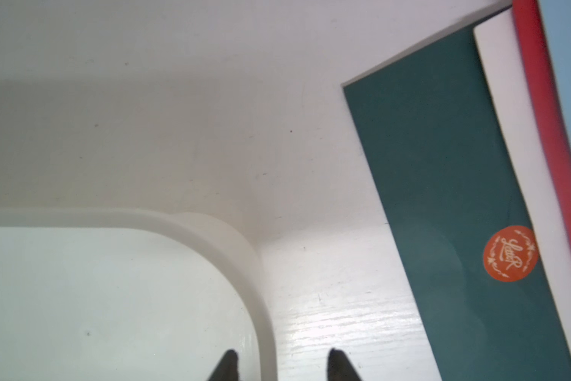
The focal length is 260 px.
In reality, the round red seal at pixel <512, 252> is 2.9 cm wide.
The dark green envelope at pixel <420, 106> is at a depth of 13.1 cm.
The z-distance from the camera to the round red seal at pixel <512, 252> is 14.1 cm.
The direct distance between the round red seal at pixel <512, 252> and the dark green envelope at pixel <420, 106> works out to 9.1 cm.
